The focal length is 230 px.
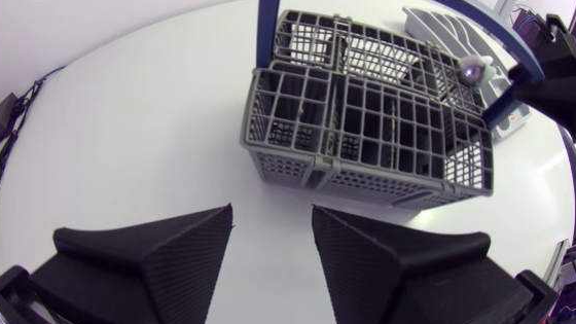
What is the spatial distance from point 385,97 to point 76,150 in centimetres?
43.0

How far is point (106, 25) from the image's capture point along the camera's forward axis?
1.160 feet

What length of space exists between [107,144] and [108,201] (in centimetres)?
9.3

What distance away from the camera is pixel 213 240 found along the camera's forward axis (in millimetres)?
87

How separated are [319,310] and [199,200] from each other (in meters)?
0.179

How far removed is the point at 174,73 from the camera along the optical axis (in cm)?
33.6

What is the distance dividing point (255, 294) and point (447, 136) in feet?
0.786

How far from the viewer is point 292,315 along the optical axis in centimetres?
20.2

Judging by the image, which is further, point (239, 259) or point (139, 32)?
point (139, 32)

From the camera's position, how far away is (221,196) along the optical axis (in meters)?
0.253

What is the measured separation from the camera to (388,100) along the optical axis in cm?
17.0

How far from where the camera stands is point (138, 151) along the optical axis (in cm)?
27.0

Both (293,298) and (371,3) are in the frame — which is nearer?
(293,298)

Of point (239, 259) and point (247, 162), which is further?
point (247, 162)

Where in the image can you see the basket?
[365, 137]

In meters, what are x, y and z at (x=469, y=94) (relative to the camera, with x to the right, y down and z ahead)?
(0.201, -0.070, 0.190)

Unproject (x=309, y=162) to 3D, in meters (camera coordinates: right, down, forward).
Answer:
(0.014, 0.000, 0.153)

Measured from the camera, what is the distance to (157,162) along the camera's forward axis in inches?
10.47
